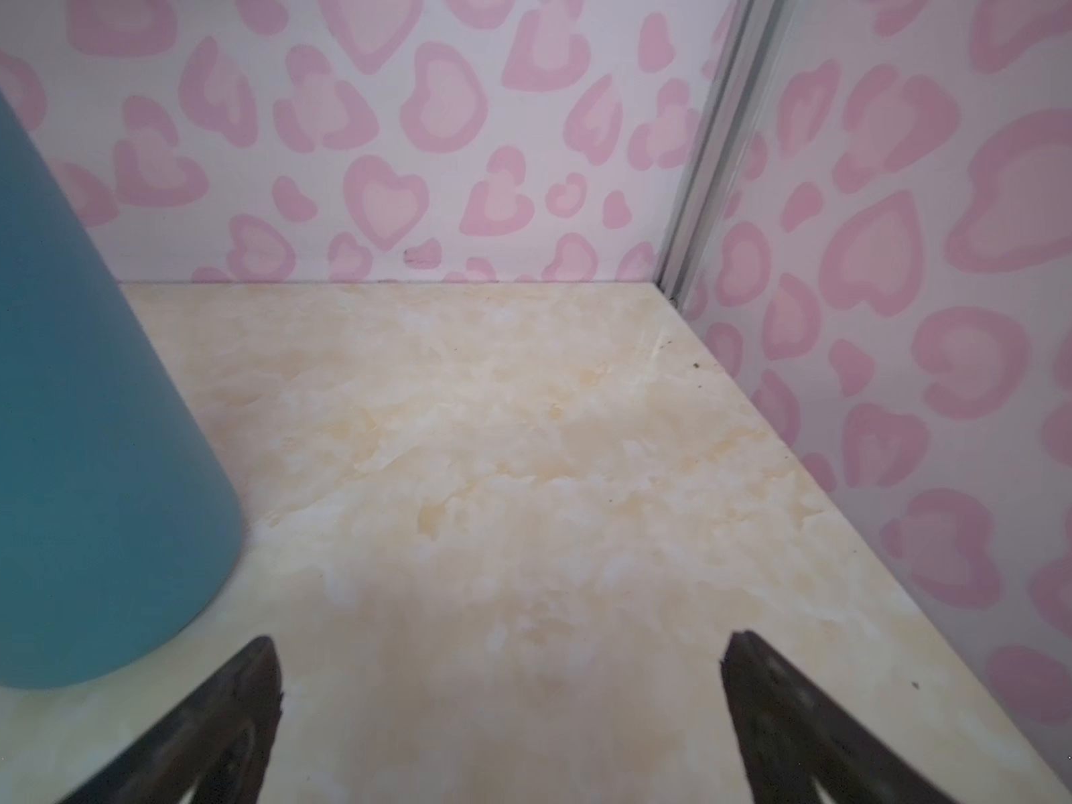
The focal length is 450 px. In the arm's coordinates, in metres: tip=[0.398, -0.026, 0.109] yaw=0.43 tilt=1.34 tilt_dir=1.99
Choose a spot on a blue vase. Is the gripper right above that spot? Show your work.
Blue vase: pixel (51, 514)
Spot straight below the gripper: (476, 790)
Error right in the picture ≈ -0.127 m
Error up in the picture ≈ 0.040 m
Picture right, in the arm's axes = (cos(yaw), sin(yaw)) = (cos(0.43), sin(0.43)) = (0.909, 0.417)
Picture up, in the arm's axes = (-sin(yaw), cos(yaw)) = (-0.417, 0.909)
Move = error right × picture right + error up × picture up = -0.127 × (0.909, 0.417) + 0.040 × (-0.417, 0.909) = (-0.132, -0.017) m
New position = tip + move = (0.398, -0.026) + (-0.132, -0.017) = (0.266, -0.043) m
Length of the move = √((-0.132)² + (-0.017)²) = 0.133 m
Lined up (within 0.02 m)? 0.133 ≥ 0.02, so no
